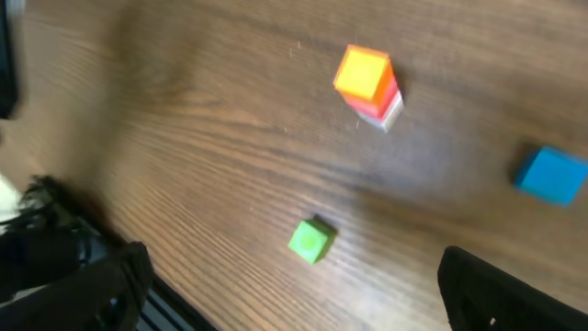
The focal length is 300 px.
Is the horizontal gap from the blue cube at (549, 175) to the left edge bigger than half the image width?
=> Yes
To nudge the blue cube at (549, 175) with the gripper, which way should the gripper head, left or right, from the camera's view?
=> Right
